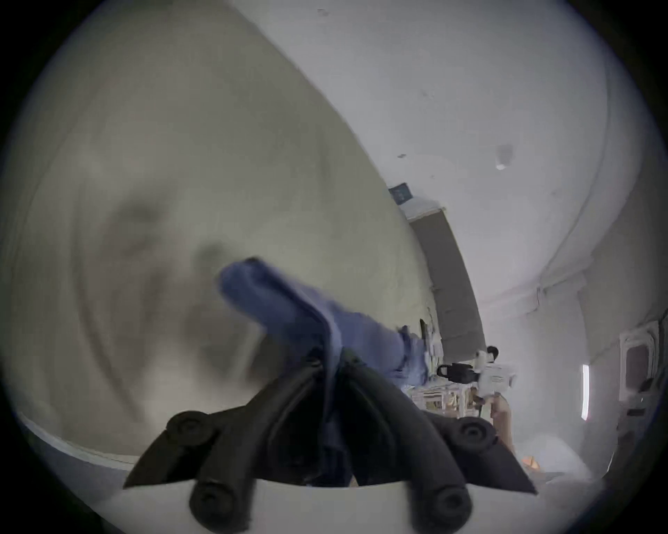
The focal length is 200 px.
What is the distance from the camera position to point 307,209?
0.982 feet

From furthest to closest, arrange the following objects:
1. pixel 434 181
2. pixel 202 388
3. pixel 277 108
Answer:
pixel 434 181 → pixel 277 108 → pixel 202 388

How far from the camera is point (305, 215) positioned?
0.29 m

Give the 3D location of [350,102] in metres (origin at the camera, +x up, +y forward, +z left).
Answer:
(0.864, 0.790, -0.087)

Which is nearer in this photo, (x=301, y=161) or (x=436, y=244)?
(x=301, y=161)

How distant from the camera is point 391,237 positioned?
2.424 feet

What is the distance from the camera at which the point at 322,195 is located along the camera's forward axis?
0.35 meters

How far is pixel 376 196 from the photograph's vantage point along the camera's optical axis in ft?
2.54

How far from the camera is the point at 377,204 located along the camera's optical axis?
2.368 ft

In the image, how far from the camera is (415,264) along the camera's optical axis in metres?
1.05

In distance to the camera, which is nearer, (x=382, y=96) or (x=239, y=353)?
(x=239, y=353)

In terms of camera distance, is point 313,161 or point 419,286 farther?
point 419,286

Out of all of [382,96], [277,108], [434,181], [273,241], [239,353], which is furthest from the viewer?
[434,181]

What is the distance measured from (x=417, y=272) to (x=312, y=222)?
886 millimetres

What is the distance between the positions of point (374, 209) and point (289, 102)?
432mm

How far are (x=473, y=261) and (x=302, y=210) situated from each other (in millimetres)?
2756

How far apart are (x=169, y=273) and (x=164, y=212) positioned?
0.169 ft

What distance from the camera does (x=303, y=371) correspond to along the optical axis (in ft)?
0.27

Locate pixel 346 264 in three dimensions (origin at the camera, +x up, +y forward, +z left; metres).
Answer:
(0.006, 0.359, -0.022)

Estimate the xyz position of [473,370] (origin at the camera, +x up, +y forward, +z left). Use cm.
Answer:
(-26.0, 37.4, -35.2)

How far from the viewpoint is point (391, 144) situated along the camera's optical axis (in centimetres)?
101.2

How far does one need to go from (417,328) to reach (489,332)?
487.4cm

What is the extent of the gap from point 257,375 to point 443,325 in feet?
3.90
